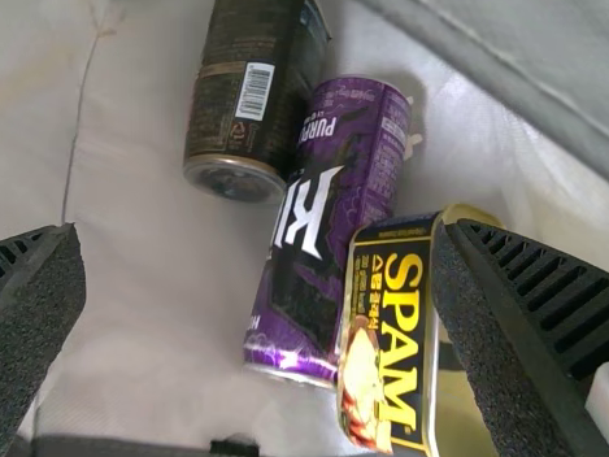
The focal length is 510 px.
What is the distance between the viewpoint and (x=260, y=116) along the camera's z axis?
26.7cm

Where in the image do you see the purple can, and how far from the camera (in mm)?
[333,225], 236 mm

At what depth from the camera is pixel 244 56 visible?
10.98 inches

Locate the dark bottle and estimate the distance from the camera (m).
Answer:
(259,81), 0.273 m

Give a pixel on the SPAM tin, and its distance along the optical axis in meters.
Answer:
(397,342), 0.211 meters

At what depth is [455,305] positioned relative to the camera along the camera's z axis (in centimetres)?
10.4

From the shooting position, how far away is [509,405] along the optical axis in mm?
78

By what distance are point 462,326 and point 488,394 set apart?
0.62 inches

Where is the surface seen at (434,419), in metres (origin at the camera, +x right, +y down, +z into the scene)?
(0.049, 0.073, 0.198)

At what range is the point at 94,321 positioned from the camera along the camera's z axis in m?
0.211

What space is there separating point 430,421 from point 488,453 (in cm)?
3.9

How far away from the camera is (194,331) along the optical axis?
0.777 ft

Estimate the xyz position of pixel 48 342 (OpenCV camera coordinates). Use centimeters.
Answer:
(-5.0, 2.2, 9.9)

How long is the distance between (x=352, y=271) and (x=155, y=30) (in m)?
0.216

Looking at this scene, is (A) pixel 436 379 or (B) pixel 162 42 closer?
(A) pixel 436 379

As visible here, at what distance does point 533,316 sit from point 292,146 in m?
0.201

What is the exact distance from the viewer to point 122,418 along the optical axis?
0.641ft

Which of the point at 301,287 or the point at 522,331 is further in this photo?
the point at 301,287

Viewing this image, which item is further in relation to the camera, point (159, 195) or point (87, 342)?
point (159, 195)

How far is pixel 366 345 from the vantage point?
21.8cm
